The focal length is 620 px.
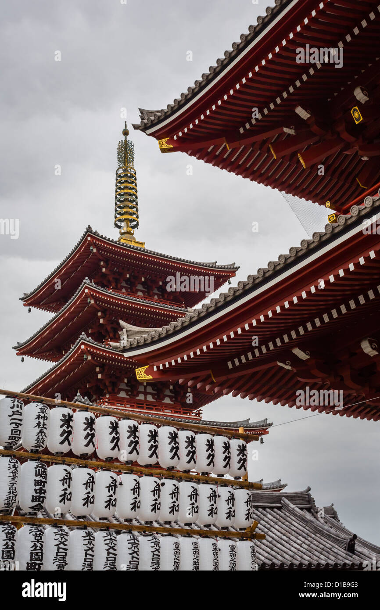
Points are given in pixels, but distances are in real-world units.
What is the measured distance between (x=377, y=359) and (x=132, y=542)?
14.6ft

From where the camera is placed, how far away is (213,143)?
467 inches

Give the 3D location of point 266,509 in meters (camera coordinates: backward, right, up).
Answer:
(-15.17, 1.86, -4.98)

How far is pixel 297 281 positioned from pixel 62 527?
15.0 ft

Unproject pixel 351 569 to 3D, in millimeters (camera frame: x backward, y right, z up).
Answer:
(-12672, 3276, -5371)

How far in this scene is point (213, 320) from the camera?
9.73 meters

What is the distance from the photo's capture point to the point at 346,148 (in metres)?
10.8

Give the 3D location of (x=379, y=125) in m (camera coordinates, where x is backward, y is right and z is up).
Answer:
(-9.82, 2.99, 2.83)

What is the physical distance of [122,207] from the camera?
26.8 m

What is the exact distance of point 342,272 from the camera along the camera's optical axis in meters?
7.80

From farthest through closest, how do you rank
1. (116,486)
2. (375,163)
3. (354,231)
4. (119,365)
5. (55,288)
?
1. (55,288)
2. (119,365)
3. (375,163)
4. (116,486)
5. (354,231)

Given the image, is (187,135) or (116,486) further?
(187,135)

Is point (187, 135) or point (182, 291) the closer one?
point (187, 135)

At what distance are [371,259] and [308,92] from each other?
409cm

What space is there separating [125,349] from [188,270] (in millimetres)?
13913

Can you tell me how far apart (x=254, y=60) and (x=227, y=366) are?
510cm

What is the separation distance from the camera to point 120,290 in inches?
960

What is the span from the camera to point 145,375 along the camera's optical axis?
11.4m

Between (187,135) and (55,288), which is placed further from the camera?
(55,288)

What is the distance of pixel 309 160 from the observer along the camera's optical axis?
35.9ft

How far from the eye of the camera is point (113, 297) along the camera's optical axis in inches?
858

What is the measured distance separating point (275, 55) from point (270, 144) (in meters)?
1.98

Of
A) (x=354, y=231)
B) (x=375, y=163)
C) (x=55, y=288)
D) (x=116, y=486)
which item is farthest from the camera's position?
(x=55, y=288)
